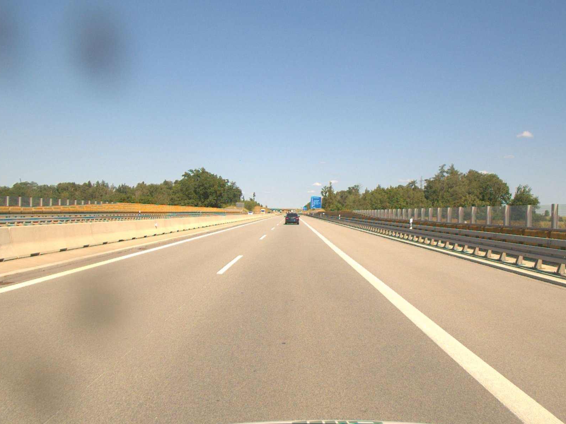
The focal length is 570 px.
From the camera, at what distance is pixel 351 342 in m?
6.81

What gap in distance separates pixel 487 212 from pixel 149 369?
2009cm

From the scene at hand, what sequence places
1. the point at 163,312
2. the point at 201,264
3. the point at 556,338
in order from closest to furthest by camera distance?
the point at 556,338 → the point at 163,312 → the point at 201,264

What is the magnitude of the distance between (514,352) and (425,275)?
25.8ft

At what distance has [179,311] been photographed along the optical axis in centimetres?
881

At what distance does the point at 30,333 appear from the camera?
7.14 meters

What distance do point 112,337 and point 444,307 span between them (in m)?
5.14

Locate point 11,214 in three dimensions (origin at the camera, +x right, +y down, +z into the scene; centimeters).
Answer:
(-2129, 18, 4570)

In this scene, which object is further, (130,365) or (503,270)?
(503,270)

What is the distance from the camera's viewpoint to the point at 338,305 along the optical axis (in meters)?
9.40

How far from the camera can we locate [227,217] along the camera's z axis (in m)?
65.4

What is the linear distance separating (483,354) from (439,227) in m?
20.2

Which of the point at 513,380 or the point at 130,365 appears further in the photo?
the point at 130,365

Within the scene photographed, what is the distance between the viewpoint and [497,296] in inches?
411

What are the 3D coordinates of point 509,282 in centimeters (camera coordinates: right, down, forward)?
(504, 150, 1253)

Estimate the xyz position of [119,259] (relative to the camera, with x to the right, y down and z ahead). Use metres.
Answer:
(-5.00, 1.39, 17.78)

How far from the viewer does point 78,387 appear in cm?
498

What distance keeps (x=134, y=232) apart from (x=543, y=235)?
58.0ft

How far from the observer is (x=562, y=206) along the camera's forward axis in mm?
17190

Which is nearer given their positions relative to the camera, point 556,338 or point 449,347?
point 449,347

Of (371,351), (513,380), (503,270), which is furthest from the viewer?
(503,270)

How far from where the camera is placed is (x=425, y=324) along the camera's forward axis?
783cm

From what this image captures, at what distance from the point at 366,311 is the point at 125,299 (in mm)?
4147
